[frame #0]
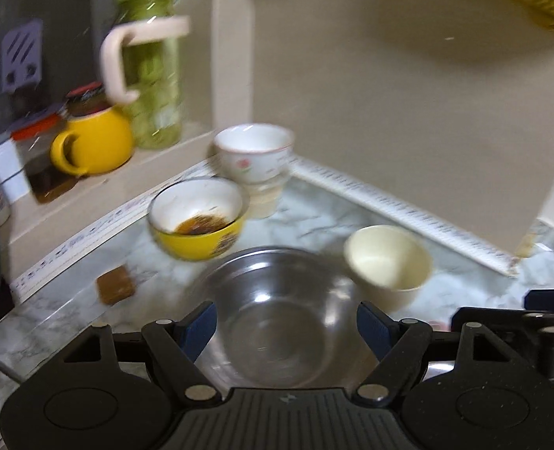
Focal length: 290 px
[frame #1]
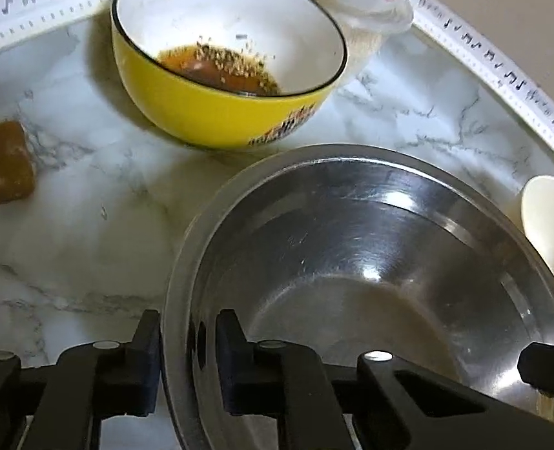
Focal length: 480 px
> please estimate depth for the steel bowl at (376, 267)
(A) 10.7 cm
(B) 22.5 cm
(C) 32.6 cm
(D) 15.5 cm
(B) 22.5 cm
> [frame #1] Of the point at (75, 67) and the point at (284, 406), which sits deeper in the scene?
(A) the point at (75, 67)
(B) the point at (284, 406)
(A) the point at (75, 67)
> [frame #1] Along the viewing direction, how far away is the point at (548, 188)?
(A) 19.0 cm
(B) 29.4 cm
(B) 29.4 cm
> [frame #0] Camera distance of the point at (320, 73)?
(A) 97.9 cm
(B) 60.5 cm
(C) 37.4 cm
(C) 37.4 cm
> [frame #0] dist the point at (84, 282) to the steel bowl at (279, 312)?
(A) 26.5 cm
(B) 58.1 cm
(A) 26.5 cm
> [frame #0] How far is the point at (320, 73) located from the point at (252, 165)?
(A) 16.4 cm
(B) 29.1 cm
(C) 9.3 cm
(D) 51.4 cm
(A) 16.4 cm
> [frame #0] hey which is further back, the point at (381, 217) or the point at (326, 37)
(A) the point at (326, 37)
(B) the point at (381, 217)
(B) the point at (381, 217)
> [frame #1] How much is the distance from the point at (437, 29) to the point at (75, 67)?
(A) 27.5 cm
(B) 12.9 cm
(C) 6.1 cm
(A) 27.5 cm
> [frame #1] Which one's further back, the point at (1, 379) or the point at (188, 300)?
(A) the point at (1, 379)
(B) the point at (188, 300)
(B) the point at (188, 300)
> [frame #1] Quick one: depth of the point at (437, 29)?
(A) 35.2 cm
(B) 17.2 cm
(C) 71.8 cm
(A) 35.2 cm
